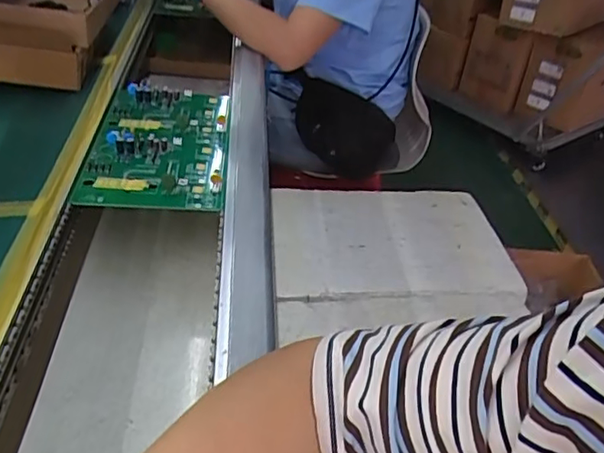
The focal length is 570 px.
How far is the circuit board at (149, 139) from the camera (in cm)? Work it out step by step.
Edge pixels: (72, 189), (223, 189)
Physical size ≈ 18.7 cm
Size in the image = 223 − 72 = 151 px
Depth = focal length × physical size / size in the image = 570 × 18.7 / 151 = 70.6 cm
